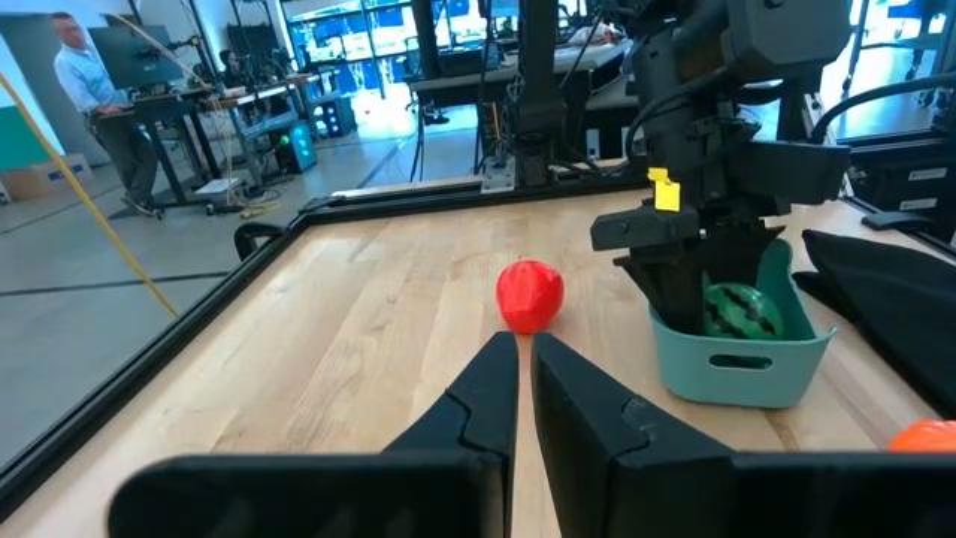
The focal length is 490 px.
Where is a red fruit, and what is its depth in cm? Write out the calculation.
Location: (529, 290)
Edge pixels: (530, 260), (530, 332)
Span in pixels = 332 - 260 = 72 px
Real span ~ 6.2 cm
Depth = focal length * real span / span in pixels = 490 * 6.2 / 72 = 42.2 cm
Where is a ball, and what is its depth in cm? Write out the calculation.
Location: (741, 313)
Edge pixels: (704, 312), (778, 312)
Span in pixels = 778 - 704 = 74 px
Real span ~ 4.6 cm
Depth = focal length * real span / span in pixels = 490 * 4.6 / 74 = 30.5 cm
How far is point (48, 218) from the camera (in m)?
5.081
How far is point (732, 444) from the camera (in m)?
0.285
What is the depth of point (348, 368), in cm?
41.7
